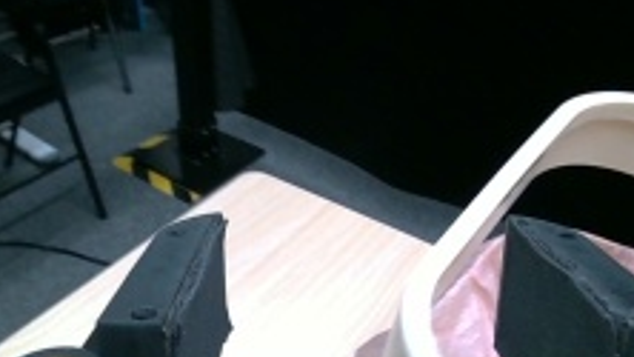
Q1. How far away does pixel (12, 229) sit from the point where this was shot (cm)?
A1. Its depth is about 166 cm.

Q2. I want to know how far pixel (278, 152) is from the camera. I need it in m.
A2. I'd say 1.90 m.

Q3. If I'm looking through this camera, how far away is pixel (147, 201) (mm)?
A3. It's 1807 mm away.

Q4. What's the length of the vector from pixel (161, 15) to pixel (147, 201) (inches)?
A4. That's roughly 49 in.

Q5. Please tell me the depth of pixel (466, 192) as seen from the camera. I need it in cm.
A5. Estimated at 154 cm.

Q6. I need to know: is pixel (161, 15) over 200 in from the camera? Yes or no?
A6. no

